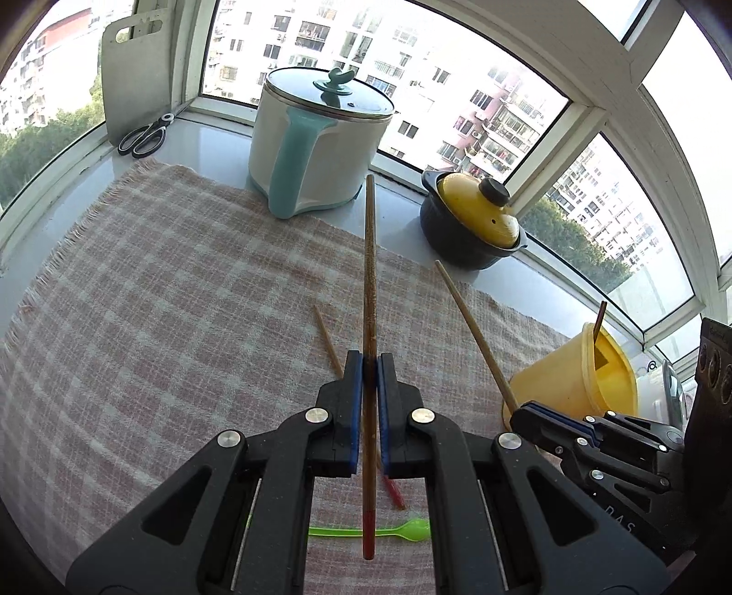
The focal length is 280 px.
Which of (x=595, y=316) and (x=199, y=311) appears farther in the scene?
(x=595, y=316)

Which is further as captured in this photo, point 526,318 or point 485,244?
point 526,318

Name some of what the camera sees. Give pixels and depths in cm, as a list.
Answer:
- green spoon (412,530): 19.0 cm
- checked cloth (160,284): 23.0 cm

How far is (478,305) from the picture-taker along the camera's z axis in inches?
15.27

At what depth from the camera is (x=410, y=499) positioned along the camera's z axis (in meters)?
0.212

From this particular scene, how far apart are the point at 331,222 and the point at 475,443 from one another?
33.5cm

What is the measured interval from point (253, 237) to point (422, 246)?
0.786ft

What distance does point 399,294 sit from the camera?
341 millimetres

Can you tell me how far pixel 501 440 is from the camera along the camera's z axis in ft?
0.211

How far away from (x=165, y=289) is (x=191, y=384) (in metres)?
0.100

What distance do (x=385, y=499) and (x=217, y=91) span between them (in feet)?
2.280

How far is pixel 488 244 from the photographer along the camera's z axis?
0.347 metres

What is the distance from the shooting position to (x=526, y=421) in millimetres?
133

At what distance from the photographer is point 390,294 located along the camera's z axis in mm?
335

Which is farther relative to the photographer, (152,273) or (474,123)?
(474,123)

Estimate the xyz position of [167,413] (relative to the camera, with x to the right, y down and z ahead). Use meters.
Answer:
(-0.168, 0.104, 0.177)

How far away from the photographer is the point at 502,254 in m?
0.365

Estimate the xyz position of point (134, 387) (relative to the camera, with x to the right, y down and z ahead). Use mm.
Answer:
(-203, 86, 172)
